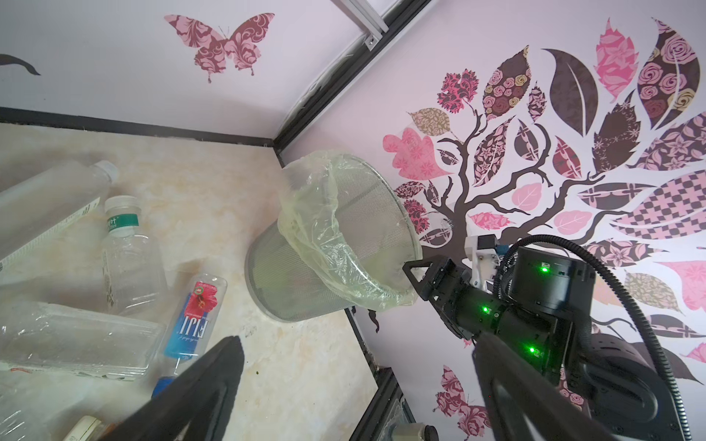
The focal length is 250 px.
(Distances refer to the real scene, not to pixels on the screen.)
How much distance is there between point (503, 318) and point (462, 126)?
390 millimetres

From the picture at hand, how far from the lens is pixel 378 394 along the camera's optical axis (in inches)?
25.34

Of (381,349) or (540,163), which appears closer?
(540,163)

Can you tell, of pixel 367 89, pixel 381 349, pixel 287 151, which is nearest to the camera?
pixel 367 89

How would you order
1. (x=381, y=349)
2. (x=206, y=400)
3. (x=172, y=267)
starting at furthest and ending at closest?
(x=381, y=349)
(x=172, y=267)
(x=206, y=400)

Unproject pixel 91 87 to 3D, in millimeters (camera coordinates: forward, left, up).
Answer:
(411, 445, 191)

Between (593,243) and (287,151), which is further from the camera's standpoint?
(287,151)

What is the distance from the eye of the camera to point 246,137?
717 millimetres

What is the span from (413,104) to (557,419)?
0.614 meters

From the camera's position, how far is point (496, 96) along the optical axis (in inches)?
19.97

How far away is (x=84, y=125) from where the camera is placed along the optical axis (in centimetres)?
42.6

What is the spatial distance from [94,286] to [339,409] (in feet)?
1.628

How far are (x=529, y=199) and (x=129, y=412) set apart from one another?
0.719m

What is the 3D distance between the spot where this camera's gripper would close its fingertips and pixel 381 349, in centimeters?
72.1

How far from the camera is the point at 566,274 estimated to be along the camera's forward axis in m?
0.256

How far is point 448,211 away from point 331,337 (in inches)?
15.96

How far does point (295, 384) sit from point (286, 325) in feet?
0.350

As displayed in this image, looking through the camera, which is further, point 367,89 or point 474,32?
point 367,89

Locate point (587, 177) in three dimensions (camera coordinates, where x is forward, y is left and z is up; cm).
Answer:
(45.0, -42.1, 5.5)

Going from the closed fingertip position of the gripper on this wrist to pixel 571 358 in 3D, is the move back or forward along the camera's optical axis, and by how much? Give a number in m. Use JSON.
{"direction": "forward", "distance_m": 0.148}

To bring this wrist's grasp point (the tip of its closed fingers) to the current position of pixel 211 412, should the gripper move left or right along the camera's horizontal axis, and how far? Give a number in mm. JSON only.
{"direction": "left", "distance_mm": 46}

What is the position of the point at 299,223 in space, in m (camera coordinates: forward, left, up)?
(0.352, 0.082, -0.019)

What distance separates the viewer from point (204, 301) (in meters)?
0.387

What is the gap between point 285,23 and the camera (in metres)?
0.490

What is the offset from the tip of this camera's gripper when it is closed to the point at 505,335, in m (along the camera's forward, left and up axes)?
(0.190, -0.171, -0.085)

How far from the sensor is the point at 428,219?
1.996 ft

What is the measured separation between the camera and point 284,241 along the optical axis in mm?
430
